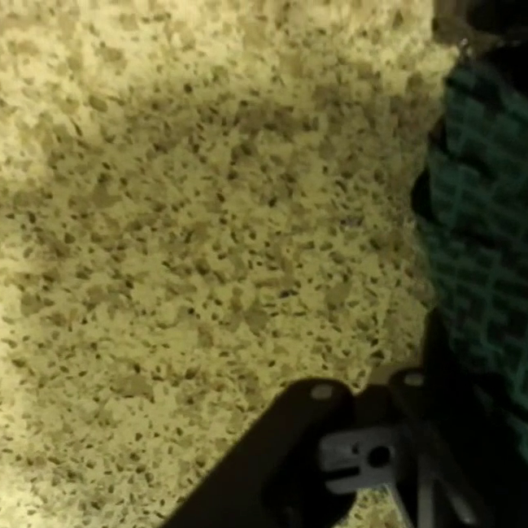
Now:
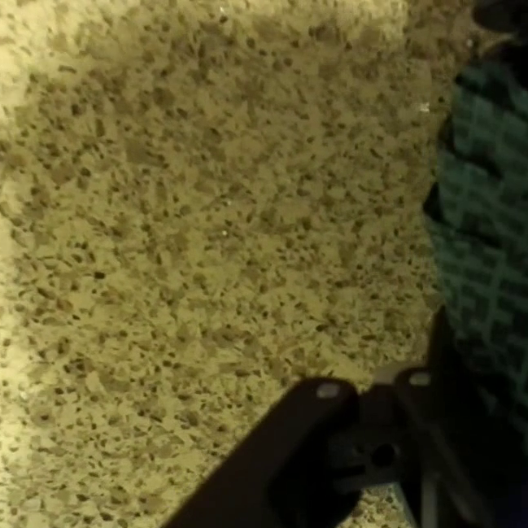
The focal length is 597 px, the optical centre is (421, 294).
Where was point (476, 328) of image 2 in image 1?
moved
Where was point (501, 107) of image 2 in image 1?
moved
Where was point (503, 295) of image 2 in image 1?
moved
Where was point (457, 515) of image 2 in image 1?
on the gripper
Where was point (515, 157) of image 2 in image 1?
moved
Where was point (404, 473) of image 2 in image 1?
on the gripper
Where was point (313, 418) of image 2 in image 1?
on the gripper
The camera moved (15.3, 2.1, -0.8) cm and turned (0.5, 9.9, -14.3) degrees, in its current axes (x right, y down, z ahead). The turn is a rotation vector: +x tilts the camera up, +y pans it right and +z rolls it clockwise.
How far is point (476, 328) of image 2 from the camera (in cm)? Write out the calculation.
In image 1: it moved, so can't triangulate
Depth ≈ 13.7 cm
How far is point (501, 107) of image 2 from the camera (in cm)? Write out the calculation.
In image 1: it moved, so can't triangulate
Depth ≈ 12.7 cm
